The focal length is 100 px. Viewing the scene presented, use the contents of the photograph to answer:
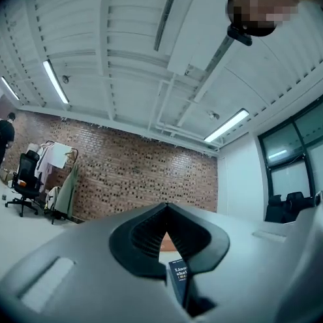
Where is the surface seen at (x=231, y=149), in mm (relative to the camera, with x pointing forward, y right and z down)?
(2369, 1939, -332)

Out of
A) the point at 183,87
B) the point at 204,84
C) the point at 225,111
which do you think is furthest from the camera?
the point at 225,111

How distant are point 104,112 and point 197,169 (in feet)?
10.037

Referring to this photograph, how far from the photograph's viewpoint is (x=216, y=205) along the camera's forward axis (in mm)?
2434

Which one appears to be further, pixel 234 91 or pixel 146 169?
pixel 146 169

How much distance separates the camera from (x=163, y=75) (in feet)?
4.423

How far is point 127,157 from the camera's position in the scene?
7.342ft

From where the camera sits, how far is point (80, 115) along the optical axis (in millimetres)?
2180

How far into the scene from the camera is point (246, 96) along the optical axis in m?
1.263

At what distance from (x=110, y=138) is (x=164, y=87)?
1.703 meters

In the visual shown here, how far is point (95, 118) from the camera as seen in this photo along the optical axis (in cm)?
227.9

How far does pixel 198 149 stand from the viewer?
2.738 metres

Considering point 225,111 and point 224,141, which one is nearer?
point 225,111

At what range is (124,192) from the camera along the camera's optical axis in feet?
6.598

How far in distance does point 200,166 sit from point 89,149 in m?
2.921

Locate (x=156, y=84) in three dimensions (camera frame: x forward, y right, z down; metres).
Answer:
(1.510, -0.094, -1.423)

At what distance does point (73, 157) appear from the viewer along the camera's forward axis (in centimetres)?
159.6

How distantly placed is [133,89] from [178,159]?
1.959 meters

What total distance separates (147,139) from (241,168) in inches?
96.48

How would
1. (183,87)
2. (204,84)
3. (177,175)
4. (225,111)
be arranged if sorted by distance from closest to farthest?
(204,84)
(183,87)
(225,111)
(177,175)

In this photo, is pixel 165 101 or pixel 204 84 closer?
pixel 204 84

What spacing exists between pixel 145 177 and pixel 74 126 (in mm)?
2383

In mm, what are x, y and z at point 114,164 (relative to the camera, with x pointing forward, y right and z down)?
(2124, -1066, 65)
